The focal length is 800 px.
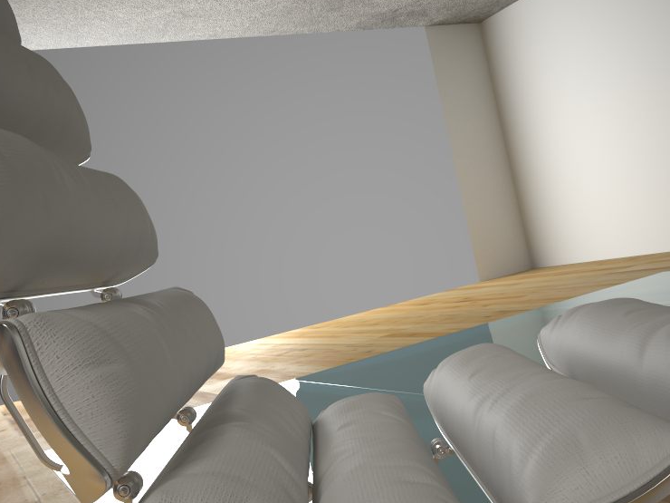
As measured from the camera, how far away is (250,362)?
4.83 m

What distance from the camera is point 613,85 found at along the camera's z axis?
6437 millimetres

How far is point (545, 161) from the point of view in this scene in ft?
24.0

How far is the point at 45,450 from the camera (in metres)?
3.25

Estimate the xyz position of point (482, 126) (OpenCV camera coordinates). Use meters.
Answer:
(1.41, -1.20, 7.64)

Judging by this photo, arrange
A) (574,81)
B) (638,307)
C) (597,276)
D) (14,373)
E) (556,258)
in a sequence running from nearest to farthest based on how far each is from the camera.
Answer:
(14,373) < (638,307) < (597,276) < (574,81) < (556,258)

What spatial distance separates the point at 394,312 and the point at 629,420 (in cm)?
568

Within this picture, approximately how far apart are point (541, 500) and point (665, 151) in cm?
617

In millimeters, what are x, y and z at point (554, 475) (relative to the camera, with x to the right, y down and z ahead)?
(144, 147, 523)

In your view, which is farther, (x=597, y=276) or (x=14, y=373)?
(x=597, y=276)

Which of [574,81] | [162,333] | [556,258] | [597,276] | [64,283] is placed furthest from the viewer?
[556,258]

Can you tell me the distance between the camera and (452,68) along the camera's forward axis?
756 cm

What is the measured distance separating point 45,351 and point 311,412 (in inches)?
93.0

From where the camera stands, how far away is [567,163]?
7.06 m

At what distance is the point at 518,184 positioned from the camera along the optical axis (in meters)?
7.70

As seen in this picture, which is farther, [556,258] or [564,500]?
[556,258]

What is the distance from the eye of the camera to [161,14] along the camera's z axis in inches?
225

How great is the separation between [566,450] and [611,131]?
21.2 ft

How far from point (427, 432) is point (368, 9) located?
5076 mm

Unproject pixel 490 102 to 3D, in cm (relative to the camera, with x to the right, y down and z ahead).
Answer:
(151, -144, 771)

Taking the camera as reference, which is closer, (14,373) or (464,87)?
(14,373)

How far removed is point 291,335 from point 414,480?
5.54 metres

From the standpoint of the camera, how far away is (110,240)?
786mm
